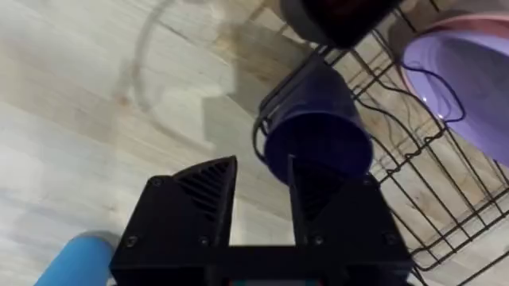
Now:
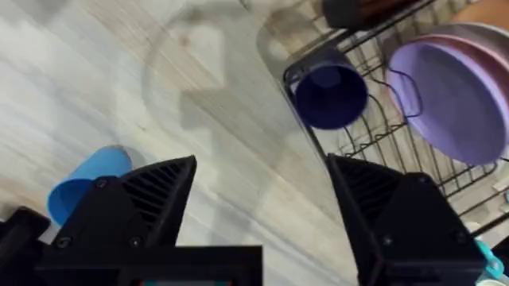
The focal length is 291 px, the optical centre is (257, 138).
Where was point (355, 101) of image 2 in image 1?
[357, 143]
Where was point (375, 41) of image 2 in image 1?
[376, 34]
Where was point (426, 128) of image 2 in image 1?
[475, 133]
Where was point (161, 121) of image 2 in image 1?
[128, 195]
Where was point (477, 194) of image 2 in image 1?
out of view
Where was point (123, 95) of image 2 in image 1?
[76, 179]
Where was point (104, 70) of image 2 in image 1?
[44, 157]
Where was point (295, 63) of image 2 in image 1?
[272, 92]
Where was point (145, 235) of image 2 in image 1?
on the gripper
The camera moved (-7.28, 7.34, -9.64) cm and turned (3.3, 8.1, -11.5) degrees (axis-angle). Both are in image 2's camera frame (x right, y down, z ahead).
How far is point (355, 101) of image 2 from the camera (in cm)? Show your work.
Same point in image 1: (357, 143)
Lens distortion: small
Corrected for the turn = (357, 143) rotated by (-3.3, -8.1, 11.5) degrees = (309, 174)
Parallax in y = 174 − 101 = 73 px
Pixels from centre = 174 − 138 = 36 px
Depth = (focal length × move down − pixels from centre × move ahead) ÷ parallax = (291 × 7.34 − 36 × (-9.64)) ÷ 73 = (2135.94 − (-347.04)) ÷ 73 = 2482.98 ÷ 73 = 34.0 cm
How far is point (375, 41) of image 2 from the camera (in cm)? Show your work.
Same point in image 1: (376, 34)
Lens distortion: small
Corrected for the turn = (376, 34) rotated by (-3.3, -8.1, 11.5) degrees = (344, 77)
Parallax in y = 77 − 41 = 36 px
Pixels from centre = 77 − 138 = -61 px
Depth = (focal length × move down − pixels from centre × move ahead) ÷ parallax = (291 × 7.34 − (-61) × (-9.64)) ÷ 36 = (2135.94 − 588.04) ÷ 36 = 1547.9 ÷ 36 = 43.0 cm
